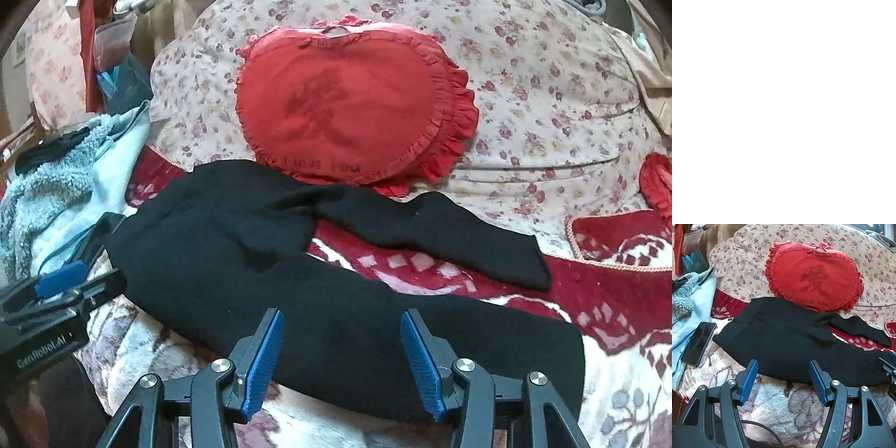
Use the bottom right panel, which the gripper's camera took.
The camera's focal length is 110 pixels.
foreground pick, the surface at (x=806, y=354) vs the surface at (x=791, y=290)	surface at (x=806, y=354)
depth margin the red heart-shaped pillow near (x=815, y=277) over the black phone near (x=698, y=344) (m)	0.105
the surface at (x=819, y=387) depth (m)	0.082
